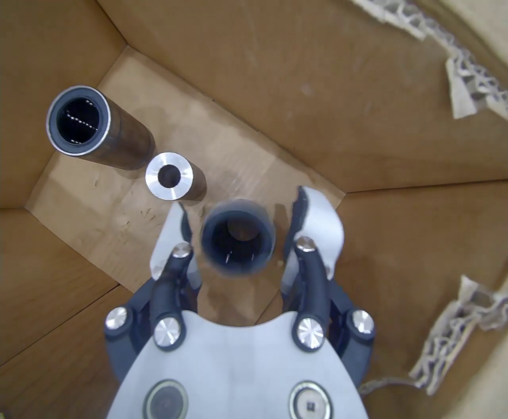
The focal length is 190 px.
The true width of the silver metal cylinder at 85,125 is 1.8 in.
